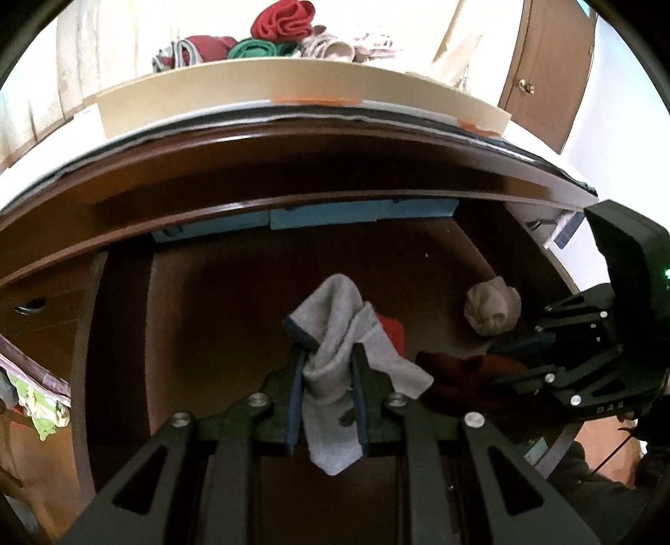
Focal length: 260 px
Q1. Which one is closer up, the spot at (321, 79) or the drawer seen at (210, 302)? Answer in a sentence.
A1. Between the spot at (321, 79) and the drawer seen at (210, 302), the one closer to the camera is the spot at (321, 79).

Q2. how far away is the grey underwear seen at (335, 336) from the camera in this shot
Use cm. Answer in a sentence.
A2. From where the picture was taken, the grey underwear seen at (335, 336) is about 11.2 centimeters away.

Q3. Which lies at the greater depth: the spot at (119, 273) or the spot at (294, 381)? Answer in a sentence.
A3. When the spot at (119, 273) and the spot at (294, 381) are compared by camera distance, the farther is the spot at (119, 273).

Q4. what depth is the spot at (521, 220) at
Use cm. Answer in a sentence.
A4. From the look of it, the spot at (521, 220) is 23.5 centimeters from the camera.

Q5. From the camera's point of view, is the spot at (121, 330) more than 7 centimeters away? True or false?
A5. true

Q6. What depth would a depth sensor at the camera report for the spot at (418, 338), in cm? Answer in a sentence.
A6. Along the camera's viewing axis, the spot at (418, 338) is 21.7 centimeters out.

